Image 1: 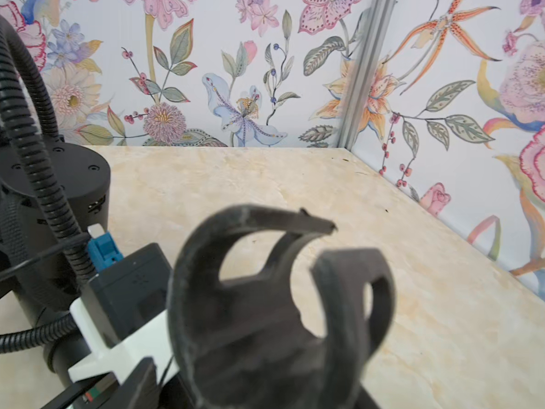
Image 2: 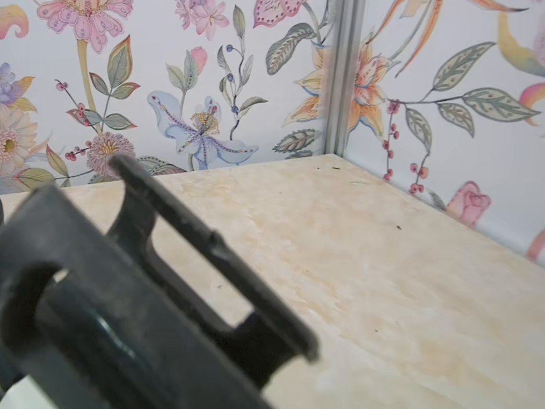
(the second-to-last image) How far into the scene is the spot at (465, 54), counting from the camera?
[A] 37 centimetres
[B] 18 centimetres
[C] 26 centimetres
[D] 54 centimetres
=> [D] 54 centimetres
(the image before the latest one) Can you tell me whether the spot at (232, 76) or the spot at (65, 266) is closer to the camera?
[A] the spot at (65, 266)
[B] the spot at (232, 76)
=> [A] the spot at (65, 266)
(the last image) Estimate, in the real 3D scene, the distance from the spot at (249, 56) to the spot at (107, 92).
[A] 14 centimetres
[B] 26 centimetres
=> [B] 26 centimetres
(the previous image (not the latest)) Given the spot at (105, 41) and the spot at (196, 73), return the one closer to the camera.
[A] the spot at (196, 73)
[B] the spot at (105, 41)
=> [B] the spot at (105, 41)
